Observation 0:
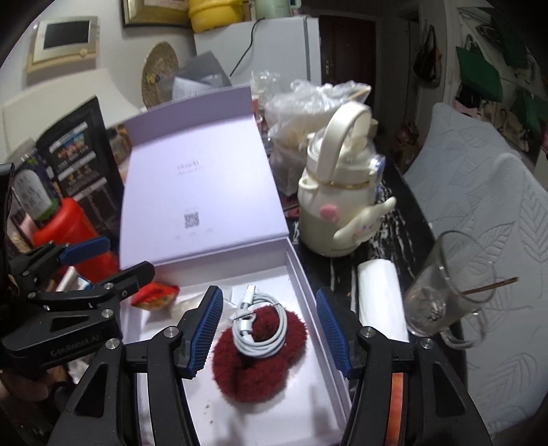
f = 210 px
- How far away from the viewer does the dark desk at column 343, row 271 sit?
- 27.2cm
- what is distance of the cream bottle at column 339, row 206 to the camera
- 21.4cm
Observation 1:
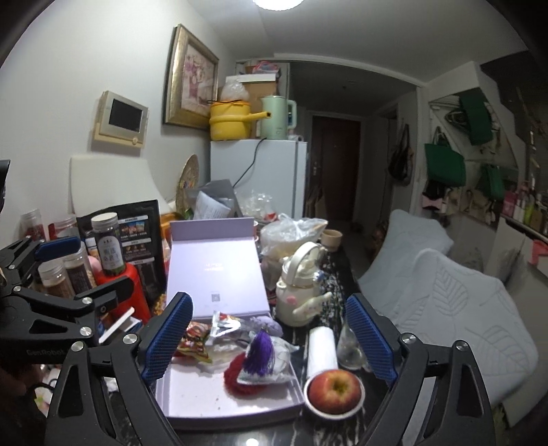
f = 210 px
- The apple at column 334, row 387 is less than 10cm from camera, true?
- no
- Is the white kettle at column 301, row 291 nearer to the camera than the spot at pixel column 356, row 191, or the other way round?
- the white kettle at column 301, row 291
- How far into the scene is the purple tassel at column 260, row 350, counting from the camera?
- 29.1cm
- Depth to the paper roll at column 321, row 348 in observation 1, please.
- 36.9cm
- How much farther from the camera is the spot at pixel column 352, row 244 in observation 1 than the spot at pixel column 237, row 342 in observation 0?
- 274.3cm
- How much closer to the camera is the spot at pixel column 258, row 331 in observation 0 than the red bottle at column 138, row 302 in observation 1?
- 19.7cm
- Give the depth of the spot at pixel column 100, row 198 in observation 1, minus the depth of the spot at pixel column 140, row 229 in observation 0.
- 21.0cm
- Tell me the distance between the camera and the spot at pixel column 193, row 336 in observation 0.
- 7.5cm
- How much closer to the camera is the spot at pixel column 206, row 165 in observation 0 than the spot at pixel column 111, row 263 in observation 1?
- 4.9cm
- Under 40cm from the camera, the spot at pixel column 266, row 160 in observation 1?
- no
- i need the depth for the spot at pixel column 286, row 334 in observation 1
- 44.0cm
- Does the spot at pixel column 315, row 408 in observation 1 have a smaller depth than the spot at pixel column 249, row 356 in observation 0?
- no
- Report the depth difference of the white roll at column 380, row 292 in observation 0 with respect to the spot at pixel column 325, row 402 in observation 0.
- 5.7cm
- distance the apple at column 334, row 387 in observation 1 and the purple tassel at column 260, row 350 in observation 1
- 12.8cm
